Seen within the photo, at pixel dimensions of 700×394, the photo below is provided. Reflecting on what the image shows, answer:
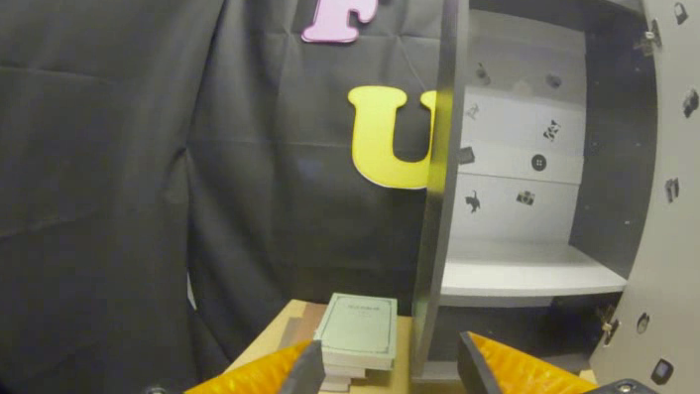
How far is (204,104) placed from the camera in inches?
35.74

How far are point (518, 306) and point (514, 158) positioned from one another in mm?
445

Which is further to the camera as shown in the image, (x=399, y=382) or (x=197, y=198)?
(x=197, y=198)

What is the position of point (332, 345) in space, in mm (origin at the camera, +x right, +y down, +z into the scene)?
(-45, 352, 595)

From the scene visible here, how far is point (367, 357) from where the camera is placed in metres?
0.565

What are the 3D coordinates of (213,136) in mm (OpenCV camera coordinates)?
(-439, -211, 927)

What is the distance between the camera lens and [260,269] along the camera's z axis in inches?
38.51

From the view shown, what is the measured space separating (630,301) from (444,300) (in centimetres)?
46.0

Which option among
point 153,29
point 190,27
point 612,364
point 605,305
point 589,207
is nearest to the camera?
point 612,364

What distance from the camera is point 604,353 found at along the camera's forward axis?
0.386 metres

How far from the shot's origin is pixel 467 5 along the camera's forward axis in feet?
1.130

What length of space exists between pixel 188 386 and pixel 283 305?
546 mm

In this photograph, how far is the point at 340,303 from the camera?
0.780 meters

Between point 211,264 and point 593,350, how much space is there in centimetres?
108.7

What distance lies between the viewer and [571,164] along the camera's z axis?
63.1 centimetres

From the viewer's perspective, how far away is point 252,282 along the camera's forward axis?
971mm

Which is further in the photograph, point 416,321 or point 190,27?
point 190,27

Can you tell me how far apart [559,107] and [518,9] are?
0.960 ft

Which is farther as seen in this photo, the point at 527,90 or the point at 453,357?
the point at 527,90

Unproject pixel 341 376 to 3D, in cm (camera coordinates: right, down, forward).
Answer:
(-3.2, 43.5, 57.8)

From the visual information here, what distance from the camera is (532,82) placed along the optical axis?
2.047 feet

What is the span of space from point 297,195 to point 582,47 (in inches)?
37.22

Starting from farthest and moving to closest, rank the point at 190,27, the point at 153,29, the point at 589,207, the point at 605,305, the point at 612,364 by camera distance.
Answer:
the point at 190,27 > the point at 153,29 > the point at 589,207 > the point at 605,305 > the point at 612,364
